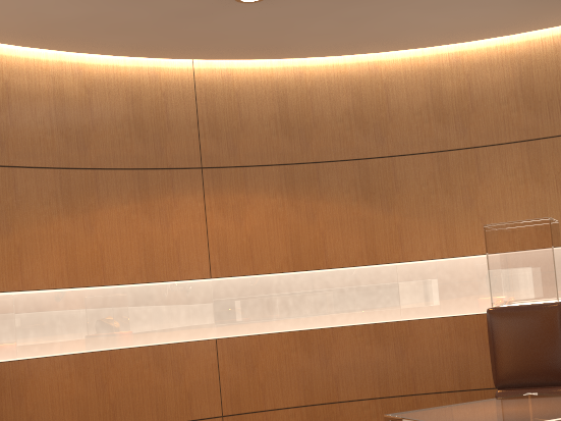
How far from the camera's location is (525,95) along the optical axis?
20.1 feet

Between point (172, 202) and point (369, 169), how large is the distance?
1377 millimetres

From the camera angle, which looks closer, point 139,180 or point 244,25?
point 244,25

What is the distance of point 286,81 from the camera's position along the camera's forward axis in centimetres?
636

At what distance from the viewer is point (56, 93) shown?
5783 millimetres

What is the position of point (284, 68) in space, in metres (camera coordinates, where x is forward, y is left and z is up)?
(6.37, -0.03, 0.98)

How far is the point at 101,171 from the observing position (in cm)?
587

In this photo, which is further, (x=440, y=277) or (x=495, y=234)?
(x=440, y=277)

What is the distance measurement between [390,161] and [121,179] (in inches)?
72.3

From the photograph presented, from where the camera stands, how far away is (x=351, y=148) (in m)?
6.33

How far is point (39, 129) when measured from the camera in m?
5.68

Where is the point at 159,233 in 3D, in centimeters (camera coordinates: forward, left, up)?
(599, 79, -16)

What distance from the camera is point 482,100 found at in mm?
6229

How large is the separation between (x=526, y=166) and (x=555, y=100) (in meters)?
0.48

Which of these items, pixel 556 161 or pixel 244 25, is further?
pixel 556 161

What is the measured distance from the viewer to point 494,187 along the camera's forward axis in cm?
616

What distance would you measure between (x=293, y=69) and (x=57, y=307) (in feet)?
7.48

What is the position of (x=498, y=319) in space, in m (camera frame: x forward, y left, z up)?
(5.27, -1.30, -0.65)

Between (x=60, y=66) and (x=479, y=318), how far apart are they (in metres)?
3.20

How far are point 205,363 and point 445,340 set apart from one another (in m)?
1.65

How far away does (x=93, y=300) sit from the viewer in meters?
5.72
